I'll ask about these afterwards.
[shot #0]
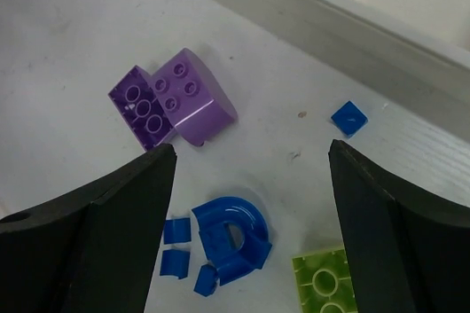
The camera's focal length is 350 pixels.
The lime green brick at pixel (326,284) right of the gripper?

yes

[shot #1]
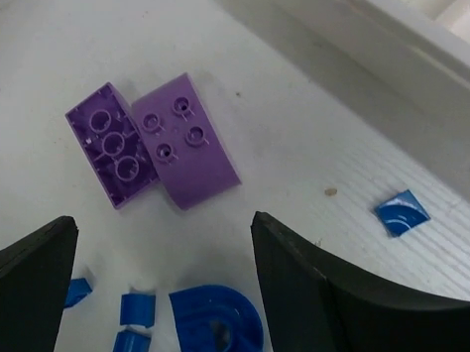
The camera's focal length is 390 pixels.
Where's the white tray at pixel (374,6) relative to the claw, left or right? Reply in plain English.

Right, no doubt.

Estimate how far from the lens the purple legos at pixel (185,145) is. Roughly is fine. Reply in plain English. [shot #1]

It's roughly 18 centimetres from the lens.

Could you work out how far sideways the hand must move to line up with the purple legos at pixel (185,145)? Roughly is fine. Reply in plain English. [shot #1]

Looks like 1 centimetre to the right.

